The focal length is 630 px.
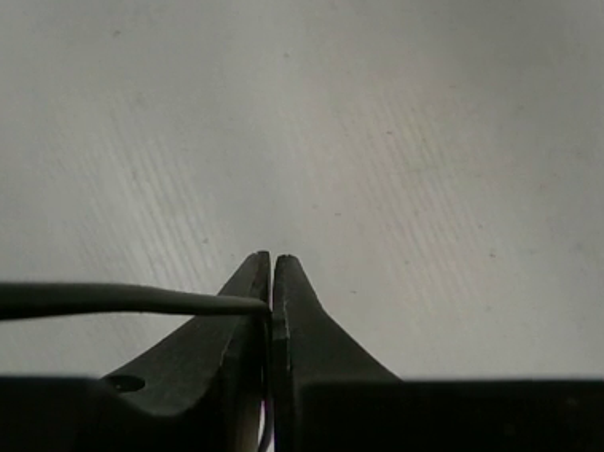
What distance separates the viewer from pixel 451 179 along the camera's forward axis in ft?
0.877

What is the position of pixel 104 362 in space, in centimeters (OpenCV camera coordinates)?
(-8.8, 6.0, 28.0)

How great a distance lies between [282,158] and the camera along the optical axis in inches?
10.50

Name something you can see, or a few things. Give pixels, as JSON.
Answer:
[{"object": "cord", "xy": [0, 303]}]

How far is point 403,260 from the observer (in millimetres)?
273

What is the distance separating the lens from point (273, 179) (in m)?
0.268

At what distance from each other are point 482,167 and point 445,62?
47 millimetres

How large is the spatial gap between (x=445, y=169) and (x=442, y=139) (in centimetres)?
1.3

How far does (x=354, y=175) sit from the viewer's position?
0.268 m

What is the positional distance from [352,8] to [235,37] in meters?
0.051

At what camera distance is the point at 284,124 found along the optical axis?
26.5 cm

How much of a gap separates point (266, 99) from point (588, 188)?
0.472 feet

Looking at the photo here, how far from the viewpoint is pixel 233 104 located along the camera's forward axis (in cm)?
26.4

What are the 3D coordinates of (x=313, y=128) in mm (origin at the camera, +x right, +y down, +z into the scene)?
(5, -42, 265)

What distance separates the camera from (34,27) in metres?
0.259
